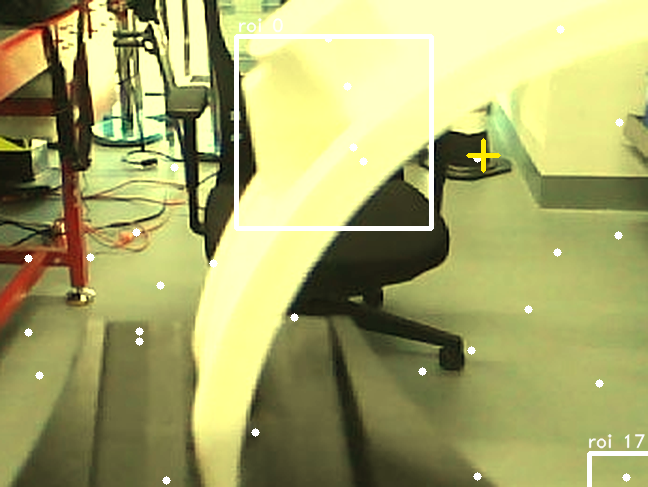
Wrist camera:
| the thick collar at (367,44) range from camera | 0.3 ft. |
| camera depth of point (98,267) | 8.5 ft. |
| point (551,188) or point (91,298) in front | Point (91,298). |
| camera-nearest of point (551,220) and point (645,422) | Point (645,422). |
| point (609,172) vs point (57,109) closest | Point (57,109). |
